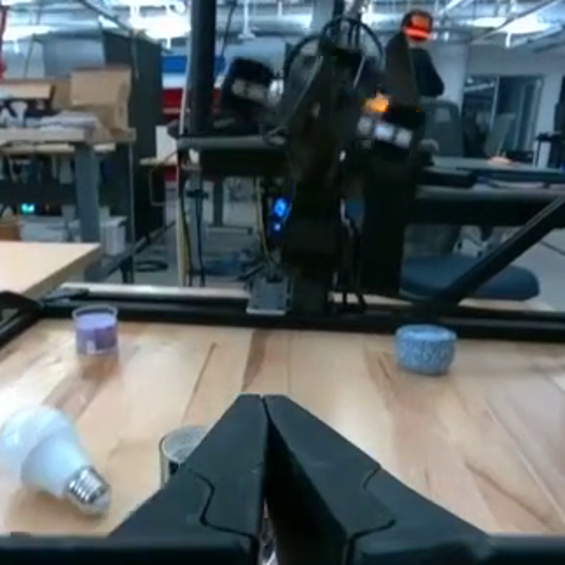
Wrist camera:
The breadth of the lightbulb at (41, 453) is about 4 centimeters.
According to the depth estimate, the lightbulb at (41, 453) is 37 centimeters from the camera.
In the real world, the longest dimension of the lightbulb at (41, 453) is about 8 centimeters.
